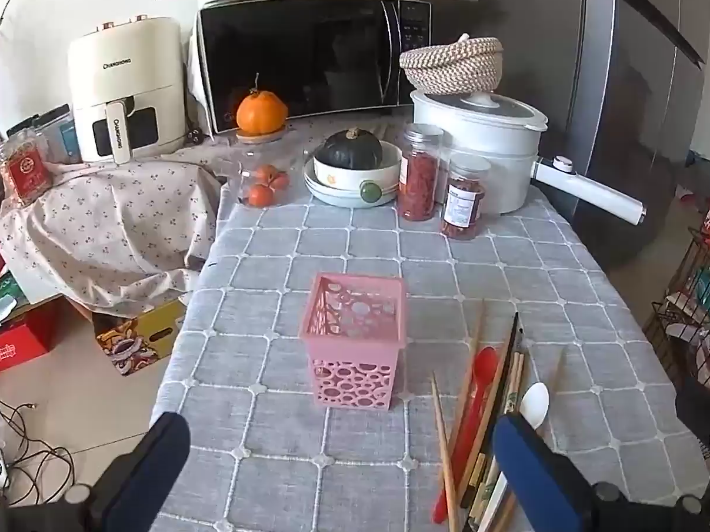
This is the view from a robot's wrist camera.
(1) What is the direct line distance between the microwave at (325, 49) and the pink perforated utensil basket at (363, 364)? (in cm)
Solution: Somewhere around 57.5 cm.
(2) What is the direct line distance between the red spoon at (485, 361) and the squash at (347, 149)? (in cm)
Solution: Somewhere around 38.3 cm.
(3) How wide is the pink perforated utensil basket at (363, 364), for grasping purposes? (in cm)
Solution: I'd estimate 7.4 cm.
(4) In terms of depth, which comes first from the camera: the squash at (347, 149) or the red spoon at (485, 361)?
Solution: Closer: the red spoon
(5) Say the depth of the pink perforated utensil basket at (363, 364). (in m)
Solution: I'd estimate 0.278 m.
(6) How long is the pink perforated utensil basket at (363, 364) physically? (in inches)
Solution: 4.5 in or so.
